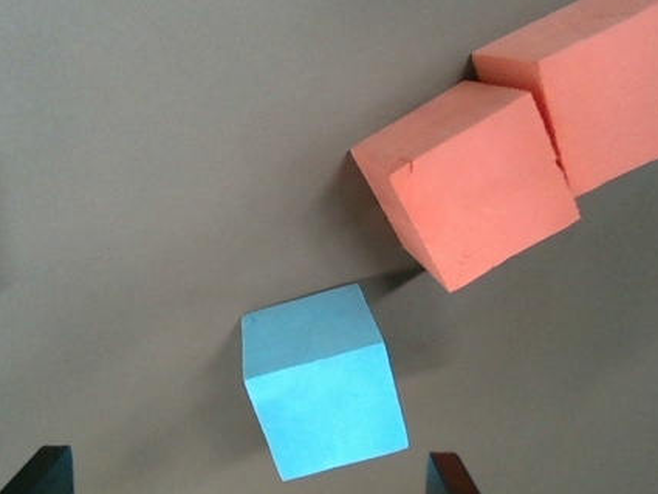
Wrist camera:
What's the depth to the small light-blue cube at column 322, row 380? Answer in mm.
Estimated at 252 millimeters.
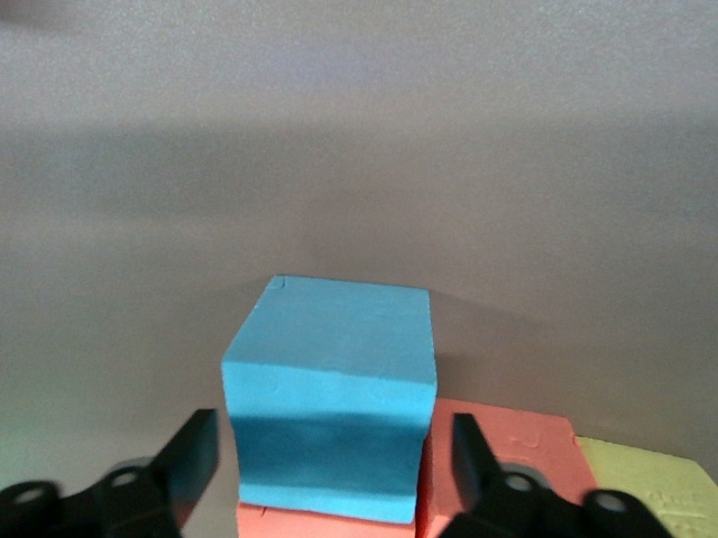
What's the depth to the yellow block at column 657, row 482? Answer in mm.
Estimated at 176 millimeters.
